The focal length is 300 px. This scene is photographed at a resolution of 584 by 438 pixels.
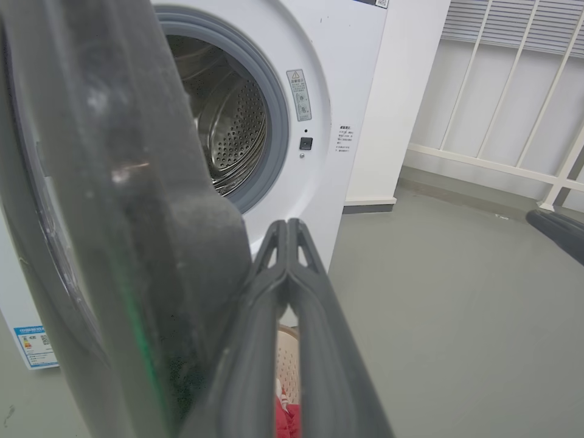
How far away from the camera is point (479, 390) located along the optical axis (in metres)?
0.671

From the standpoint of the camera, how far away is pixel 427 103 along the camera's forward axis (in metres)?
1.702

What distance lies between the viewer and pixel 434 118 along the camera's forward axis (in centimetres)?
172.9

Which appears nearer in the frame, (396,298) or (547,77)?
(396,298)

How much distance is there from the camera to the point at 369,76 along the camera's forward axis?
0.482m

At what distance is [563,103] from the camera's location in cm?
136.9

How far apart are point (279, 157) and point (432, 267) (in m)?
0.812

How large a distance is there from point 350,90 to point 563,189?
172.6 centimetres

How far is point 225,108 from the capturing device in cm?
81.0

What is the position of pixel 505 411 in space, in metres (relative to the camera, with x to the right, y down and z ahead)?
(0.461, 0.418, 0.628)

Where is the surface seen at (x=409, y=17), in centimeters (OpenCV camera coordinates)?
(42.6, -73.2, 104.2)

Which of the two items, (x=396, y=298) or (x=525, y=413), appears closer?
(x=525, y=413)

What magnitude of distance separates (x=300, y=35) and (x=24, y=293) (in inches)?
23.66

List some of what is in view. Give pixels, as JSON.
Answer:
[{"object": "door", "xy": [106, 182]}]

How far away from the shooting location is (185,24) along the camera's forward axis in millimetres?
386

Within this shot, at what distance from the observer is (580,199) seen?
5.021 ft

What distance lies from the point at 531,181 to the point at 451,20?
971 millimetres

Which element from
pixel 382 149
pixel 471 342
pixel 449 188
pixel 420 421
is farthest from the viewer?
pixel 449 188
